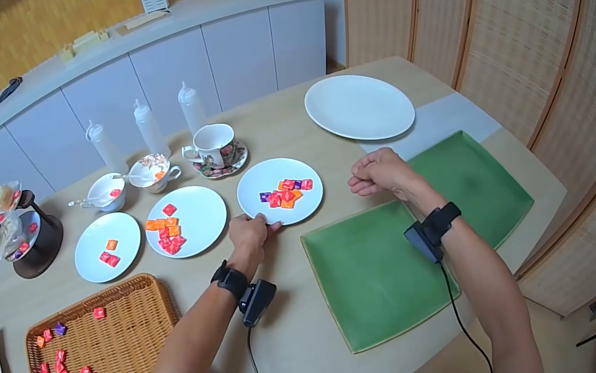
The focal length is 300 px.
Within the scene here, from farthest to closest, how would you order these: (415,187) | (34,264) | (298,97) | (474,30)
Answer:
(474,30) > (298,97) > (34,264) > (415,187)

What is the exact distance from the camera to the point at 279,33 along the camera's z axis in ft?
5.880

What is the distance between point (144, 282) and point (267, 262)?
23.8 centimetres

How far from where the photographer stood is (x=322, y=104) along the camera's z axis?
789 mm

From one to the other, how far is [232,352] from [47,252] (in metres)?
0.527

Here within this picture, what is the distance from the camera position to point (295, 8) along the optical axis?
175.3 centimetres

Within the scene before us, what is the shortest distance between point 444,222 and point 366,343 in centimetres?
21.3

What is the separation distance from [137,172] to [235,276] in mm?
406

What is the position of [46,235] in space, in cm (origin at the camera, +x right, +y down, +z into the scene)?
(-62.7, 12.1, 53.9)

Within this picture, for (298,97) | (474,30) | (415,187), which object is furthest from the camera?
(474,30)

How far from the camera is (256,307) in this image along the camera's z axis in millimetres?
393

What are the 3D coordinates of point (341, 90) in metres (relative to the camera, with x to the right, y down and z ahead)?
(0.130, -0.272, 0.817)

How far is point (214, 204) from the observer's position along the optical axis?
596mm

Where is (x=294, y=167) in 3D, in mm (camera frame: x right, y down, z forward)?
(-7, -41, 647)

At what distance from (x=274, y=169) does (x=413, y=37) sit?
1.472 metres

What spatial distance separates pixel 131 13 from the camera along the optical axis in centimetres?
172.1

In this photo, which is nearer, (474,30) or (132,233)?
(132,233)

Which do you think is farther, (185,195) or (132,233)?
(185,195)

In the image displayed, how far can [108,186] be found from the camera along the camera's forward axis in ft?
2.021

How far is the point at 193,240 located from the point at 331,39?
201.7 centimetres

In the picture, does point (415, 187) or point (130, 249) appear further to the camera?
point (130, 249)

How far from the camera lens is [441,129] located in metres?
0.710

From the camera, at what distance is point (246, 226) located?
47.5 centimetres
